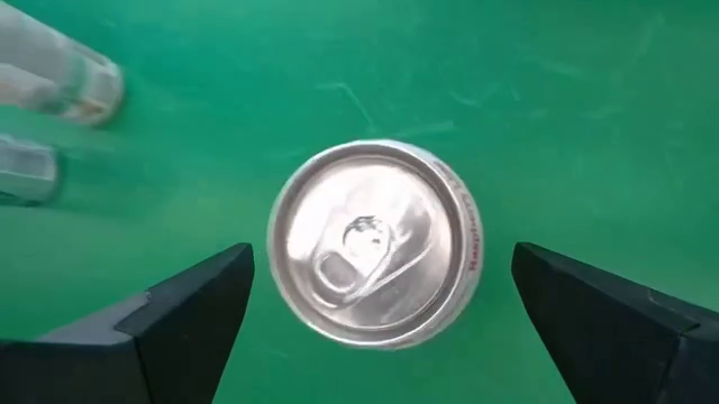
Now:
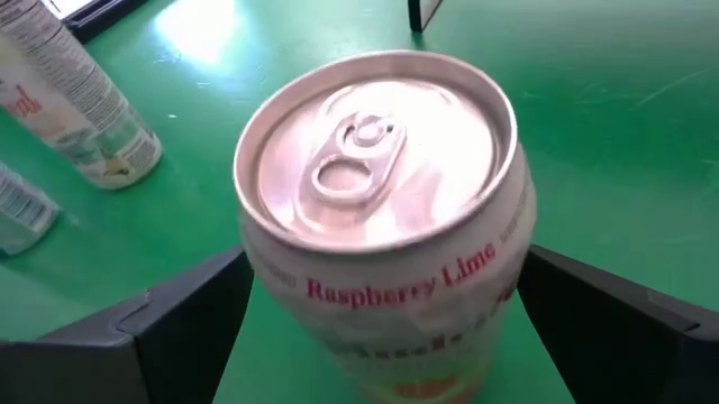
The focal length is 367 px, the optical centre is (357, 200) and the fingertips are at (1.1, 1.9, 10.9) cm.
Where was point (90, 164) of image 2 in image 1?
[66, 112]
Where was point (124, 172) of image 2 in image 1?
[98, 110]
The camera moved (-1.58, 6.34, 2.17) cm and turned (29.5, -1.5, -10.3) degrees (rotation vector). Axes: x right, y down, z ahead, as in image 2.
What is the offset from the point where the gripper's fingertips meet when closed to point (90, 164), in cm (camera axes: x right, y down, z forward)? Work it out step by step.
Match in image 1: (66, 112)
Lens distortion: small
Without the rotation = (66, 112) rotated by (-29.5, 1.5, 10.3) degrees = (90, 255)
Disparity in y = 255 - 164 = 91 px
Pixels from centre = 255 - 200 = 55 px
Depth = (focal length * move down - pixels from centre * move ahead) / disparity = (367 * 6.34 - 55 * 2.17) / 91 = (2326.78 - 119.35) / 91 = 2207.43 / 91 = 24.3 cm
Right of the camera ~ -18.0 cm
Down from the camera ~ -2.4 cm
Offset = (right, down, depth) - fingertips = (-18.0, -2.4, 24.3) - (1.1, 1.9, 10.9) = (-19.1, -4.3, 13.4) cm
Between the fingers? no
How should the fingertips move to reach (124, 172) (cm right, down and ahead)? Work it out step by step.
Match in image 1: (98, 110)
Lens distortion: small
Without the rotation = (98, 110) rotated by (-29.5, 1.5, 10.3) degrees = (120, 259)
Disparity in y = 259 - 172 = 87 px
Pixels from centre = 259 - 200 = 59 px
Depth = (focal length * move down - pixels from centre * move ahead) / disparity = (367 * 6.34 - 59 * 2.17) / 87 = (2326.78 - 128.03) / 87 = 2198.75 / 87 = 25.3 cm
Right of the camera ~ -16.3 cm
Down from the camera ~ -2.0 cm
Offset = (right, down, depth) - fingertips = (-16.3, -2.0, 25.3) - (1.1, 1.9, 10.9) = (-17.4, -3.9, 14.4) cm
Between the fingers? no
